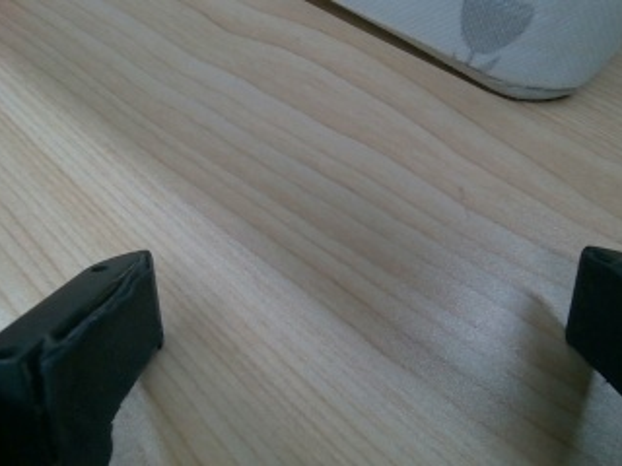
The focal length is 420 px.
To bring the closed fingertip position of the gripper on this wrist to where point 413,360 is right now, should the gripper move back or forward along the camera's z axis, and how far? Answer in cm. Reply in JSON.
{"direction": "back", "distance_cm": 1.9}

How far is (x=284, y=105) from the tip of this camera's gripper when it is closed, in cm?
5.2

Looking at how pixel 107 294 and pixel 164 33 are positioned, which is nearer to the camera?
pixel 107 294

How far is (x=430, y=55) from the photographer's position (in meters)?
0.135

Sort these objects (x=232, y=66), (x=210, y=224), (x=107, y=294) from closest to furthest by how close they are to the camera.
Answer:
(x=107, y=294) → (x=210, y=224) → (x=232, y=66)

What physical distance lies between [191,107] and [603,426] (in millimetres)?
131

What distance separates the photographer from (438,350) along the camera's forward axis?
0.093 m

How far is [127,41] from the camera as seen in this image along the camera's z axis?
14.2 cm

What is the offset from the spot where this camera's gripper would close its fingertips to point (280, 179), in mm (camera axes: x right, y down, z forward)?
(-21, -21, 3)

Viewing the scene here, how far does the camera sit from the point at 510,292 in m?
0.099

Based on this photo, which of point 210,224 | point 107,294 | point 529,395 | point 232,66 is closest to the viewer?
point 107,294

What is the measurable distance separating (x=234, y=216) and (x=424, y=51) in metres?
0.083

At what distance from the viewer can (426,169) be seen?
0.378 feet

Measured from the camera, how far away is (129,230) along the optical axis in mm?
109

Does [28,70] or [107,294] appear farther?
[28,70]

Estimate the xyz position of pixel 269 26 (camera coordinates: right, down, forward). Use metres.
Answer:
(-0.014, -0.070, 0.144)

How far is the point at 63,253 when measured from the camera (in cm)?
10.7

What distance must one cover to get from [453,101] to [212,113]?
72 millimetres

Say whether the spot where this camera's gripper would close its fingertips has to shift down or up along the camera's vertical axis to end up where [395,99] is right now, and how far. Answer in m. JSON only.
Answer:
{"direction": "up", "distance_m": 0.047}

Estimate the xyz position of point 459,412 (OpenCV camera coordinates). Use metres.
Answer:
(0.031, 0.038, 0.088)

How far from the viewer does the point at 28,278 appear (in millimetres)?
104

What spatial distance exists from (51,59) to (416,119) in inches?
4.65

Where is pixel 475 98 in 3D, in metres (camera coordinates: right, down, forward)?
(0.050, -0.041, 0.127)

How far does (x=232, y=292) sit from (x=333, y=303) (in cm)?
2.4

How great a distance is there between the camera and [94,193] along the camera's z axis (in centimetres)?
11.5

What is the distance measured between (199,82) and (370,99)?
0.175ft
